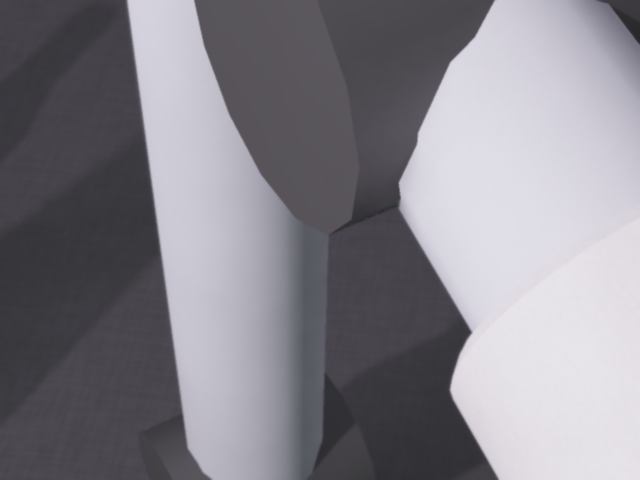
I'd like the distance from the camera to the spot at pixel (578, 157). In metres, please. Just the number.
0.201
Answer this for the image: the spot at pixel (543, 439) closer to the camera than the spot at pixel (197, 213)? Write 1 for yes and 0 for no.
1
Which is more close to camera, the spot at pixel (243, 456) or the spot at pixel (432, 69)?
spot at pixel (432, 69)
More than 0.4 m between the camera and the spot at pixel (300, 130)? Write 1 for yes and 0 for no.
0
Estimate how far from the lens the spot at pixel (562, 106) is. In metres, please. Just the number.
0.205
